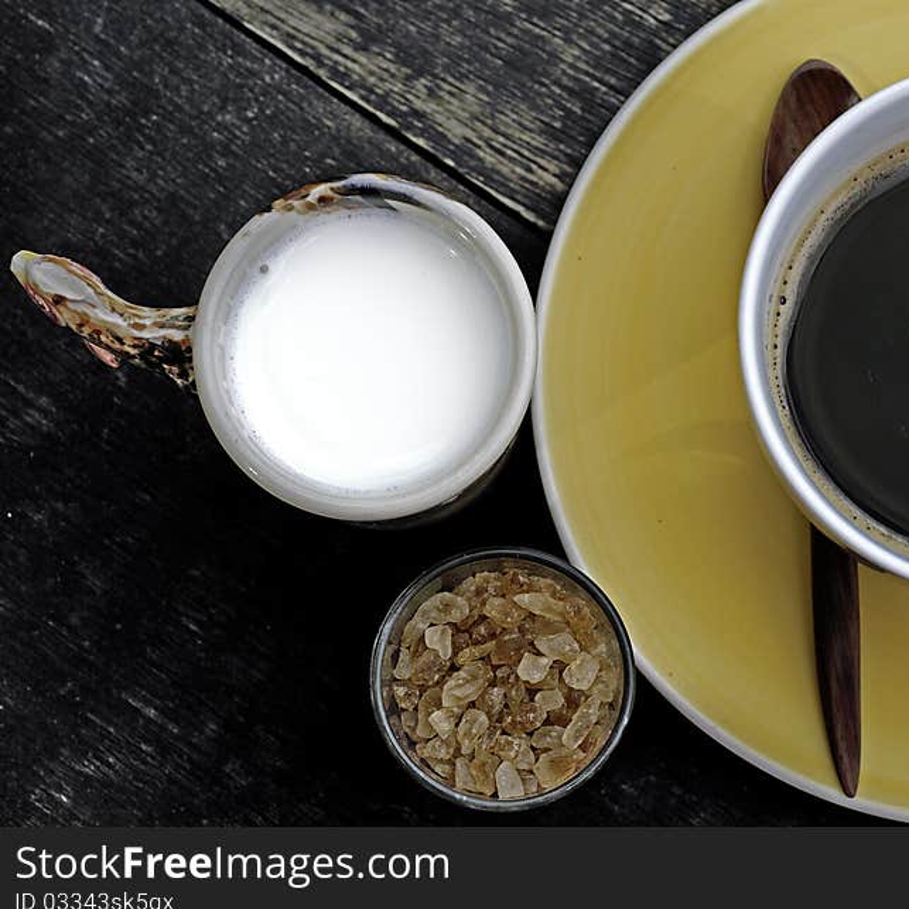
The range from the camera to the wooden spoon is 13.3 inches.
The range from the camera to the glass bowl is 14.1 inches.
The range from the camera to the point at 405,65 is 14.5 inches.
The range from the camera to the point at 810,68 is 13.0 inches.
The range from the camera to the point at 153,764 is 14.7 inches.
